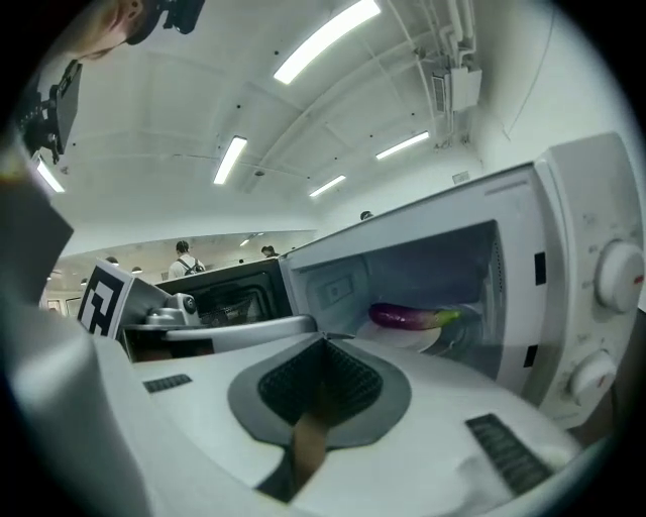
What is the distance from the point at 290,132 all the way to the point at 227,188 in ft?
7.292

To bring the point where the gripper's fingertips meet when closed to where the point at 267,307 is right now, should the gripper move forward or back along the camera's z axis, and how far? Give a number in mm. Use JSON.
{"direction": "forward", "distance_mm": 142}

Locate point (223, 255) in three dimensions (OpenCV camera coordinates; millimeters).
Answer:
(-3139, 7, 4244)

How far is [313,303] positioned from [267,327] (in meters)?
0.223

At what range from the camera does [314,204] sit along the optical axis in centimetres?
516.8

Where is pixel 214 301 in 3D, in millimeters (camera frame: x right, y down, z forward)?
(-172, 72, 204)

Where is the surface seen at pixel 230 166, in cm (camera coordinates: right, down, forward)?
(-157.2, -150.5, 210.4)

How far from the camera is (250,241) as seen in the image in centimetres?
477.9

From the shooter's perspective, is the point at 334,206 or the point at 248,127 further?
the point at 334,206

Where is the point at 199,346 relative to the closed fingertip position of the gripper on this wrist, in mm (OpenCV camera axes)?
(-70, 3, -37)

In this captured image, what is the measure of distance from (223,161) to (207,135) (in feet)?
2.472

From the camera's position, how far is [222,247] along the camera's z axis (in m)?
4.201

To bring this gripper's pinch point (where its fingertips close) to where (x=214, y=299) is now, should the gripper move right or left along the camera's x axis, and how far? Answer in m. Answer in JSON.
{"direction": "left", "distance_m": 0.165}

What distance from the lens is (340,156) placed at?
337.2 cm

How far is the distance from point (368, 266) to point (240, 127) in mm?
3175

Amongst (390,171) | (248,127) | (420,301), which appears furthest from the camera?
(390,171)

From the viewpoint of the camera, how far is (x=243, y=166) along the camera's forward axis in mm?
2868

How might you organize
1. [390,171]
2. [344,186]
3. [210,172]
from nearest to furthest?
[210,172], [390,171], [344,186]

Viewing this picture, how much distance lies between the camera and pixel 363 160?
3.613 metres

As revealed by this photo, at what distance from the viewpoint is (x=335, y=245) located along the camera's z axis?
184mm

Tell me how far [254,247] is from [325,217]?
2645mm

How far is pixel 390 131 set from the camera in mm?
2669

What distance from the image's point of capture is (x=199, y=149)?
2.052m

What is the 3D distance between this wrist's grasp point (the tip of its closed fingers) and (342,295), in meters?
0.292

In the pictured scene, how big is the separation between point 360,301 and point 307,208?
5.094 metres

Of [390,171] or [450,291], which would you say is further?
[390,171]

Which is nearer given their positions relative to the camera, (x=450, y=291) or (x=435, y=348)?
(x=435, y=348)
